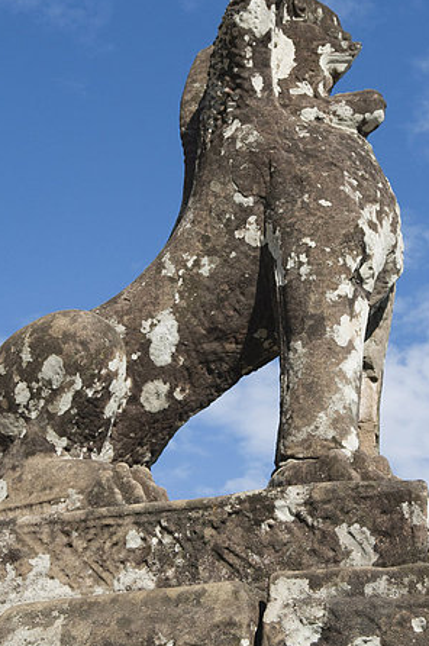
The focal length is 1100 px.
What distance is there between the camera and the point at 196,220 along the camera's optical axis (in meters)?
5.42

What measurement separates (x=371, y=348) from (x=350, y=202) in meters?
0.92

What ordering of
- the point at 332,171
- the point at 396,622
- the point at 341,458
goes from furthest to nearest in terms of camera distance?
1. the point at 332,171
2. the point at 341,458
3. the point at 396,622

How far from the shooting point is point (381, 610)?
3656mm

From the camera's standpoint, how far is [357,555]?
3.99 meters

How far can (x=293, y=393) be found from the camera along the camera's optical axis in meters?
4.72

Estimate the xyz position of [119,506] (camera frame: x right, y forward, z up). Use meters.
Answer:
(-0.38, 4.47, -0.74)

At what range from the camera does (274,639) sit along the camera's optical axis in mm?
3723

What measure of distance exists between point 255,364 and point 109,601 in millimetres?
1669

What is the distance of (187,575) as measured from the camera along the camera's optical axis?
424 cm

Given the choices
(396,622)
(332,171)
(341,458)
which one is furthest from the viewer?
(332,171)

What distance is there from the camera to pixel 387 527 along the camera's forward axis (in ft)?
13.1

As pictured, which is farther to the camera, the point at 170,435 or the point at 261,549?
the point at 170,435

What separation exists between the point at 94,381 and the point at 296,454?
1040 millimetres

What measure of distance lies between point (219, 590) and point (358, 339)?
57.1 inches

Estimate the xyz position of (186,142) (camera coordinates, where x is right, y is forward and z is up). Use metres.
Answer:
(-0.16, 6.26, 1.03)

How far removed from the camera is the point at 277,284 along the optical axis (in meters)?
5.03

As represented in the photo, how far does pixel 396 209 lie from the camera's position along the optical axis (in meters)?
5.47

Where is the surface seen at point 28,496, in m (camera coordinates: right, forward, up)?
(-0.80, 4.78, -0.75)

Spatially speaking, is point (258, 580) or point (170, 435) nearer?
point (258, 580)

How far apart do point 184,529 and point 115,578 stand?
353 millimetres

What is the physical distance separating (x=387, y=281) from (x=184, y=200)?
1229 millimetres

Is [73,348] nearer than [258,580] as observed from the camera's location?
No
